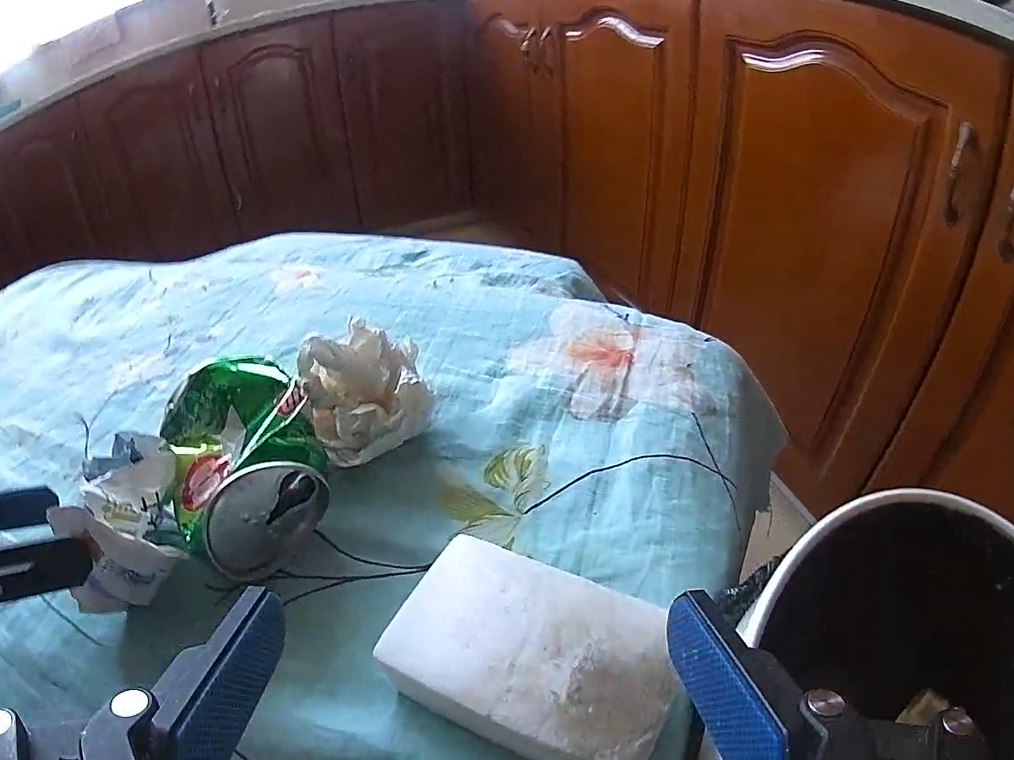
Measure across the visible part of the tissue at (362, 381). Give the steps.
True size ≈ 4.6 cm
Edge pixels: (347, 337), (387, 450)
Apparent size = √((387 - 347)² + (450 - 337)²) = 120 px
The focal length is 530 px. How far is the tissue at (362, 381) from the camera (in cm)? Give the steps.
Distance = focal length × true size / apparent size = 530 × 4.6 / 120 = 20.3 cm
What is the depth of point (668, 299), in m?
0.805
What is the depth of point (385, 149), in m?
1.222
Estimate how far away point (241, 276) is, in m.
0.340
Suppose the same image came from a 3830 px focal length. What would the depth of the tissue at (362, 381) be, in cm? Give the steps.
Distance = focal length × true size / apparent size = 3830 × 4.6 / 120 = 146.8 cm
